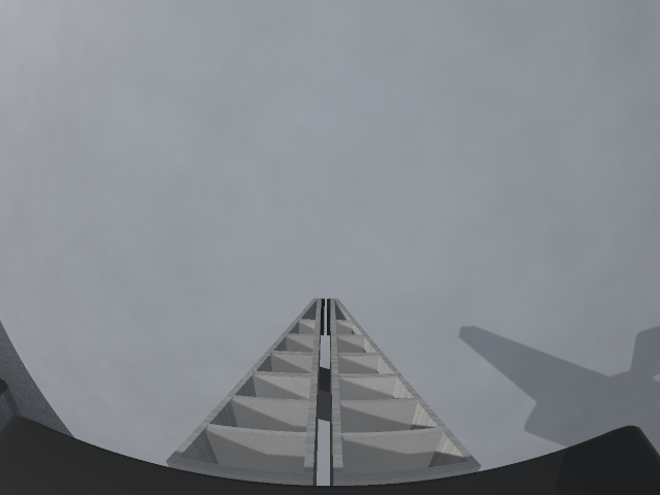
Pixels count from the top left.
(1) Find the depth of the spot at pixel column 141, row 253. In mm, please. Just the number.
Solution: 200
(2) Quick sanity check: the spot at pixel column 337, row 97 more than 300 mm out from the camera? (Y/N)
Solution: N
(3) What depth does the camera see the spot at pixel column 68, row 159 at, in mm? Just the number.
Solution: 177
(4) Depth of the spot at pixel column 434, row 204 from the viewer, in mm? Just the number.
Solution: 176
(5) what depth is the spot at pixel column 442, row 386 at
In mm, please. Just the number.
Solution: 227
